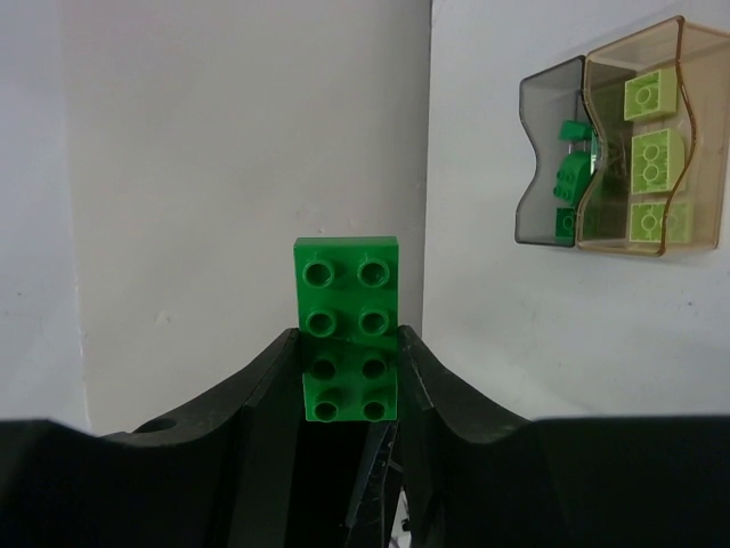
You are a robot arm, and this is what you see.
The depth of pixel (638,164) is fifteen inches.
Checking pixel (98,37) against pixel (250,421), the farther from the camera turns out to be pixel (98,37).
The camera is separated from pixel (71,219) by twenty-six inches.
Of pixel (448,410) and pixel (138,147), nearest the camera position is pixel (448,410).
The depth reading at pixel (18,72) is twenty-four inches.
